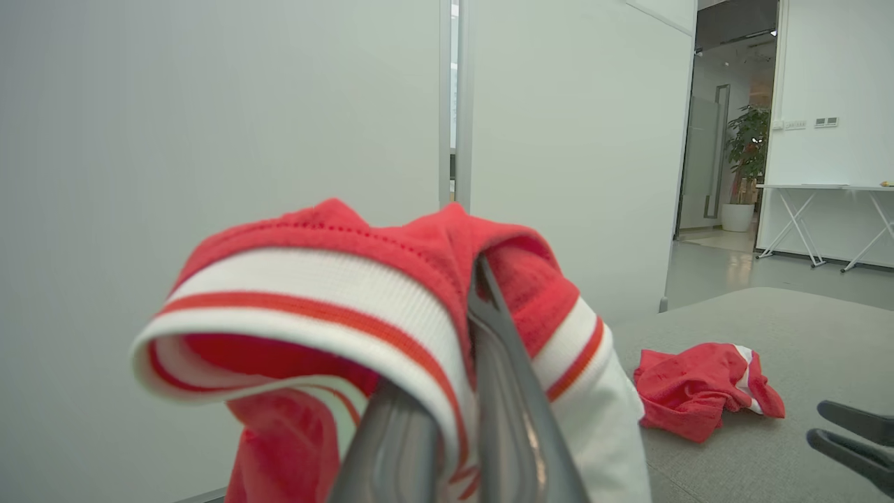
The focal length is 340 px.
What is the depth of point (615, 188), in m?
1.09
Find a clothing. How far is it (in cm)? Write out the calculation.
Position in the image: (700, 381)
Edge pixels: (703, 344), (713, 430)
Apparent size = sqrt((713 - 703)**2 + (430 - 344)**2) = 87 px
Real size ~ 11.3 cm
Distance = focal length * real size / apparent size = 340 * 11.3 / 87 = 44.2 cm
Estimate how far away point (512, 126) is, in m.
0.86
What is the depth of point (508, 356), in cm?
6.4
